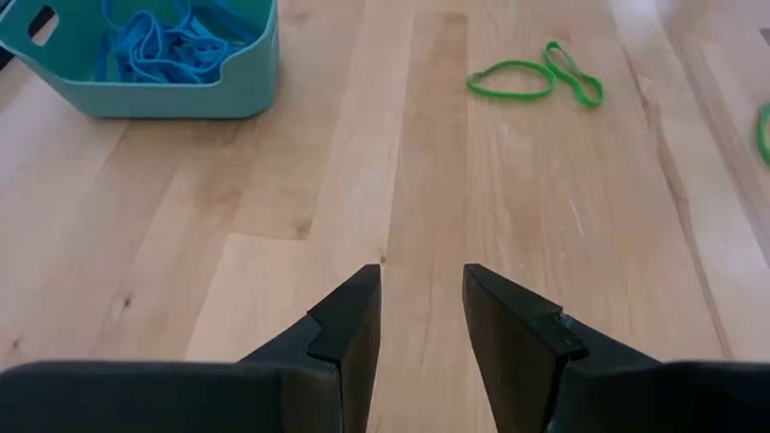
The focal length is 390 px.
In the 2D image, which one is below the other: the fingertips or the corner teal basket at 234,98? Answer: the fingertips
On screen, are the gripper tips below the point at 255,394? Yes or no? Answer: no
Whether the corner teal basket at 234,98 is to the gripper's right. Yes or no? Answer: no
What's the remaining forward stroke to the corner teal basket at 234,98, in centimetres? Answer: 16.7 cm
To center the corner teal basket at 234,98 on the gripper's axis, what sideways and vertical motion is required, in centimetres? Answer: 11.1 cm left; 4.4 cm up
